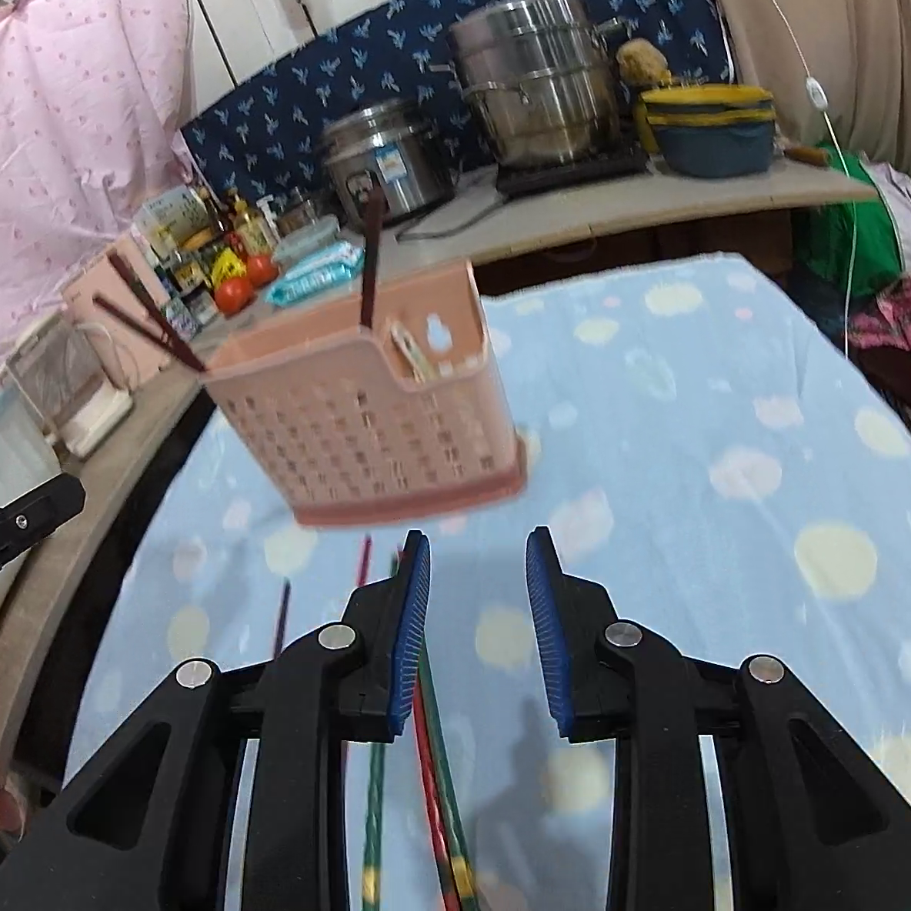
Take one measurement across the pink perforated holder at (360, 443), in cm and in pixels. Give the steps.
True span ~ 15.8 cm
Edge pixels: (330, 300), (394, 520)
Span in the image = sqrt((394 - 330)**2 + (520 - 300)**2) = 229 px
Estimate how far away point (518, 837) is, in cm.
15.9
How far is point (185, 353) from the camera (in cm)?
26.1
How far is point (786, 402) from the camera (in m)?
0.29
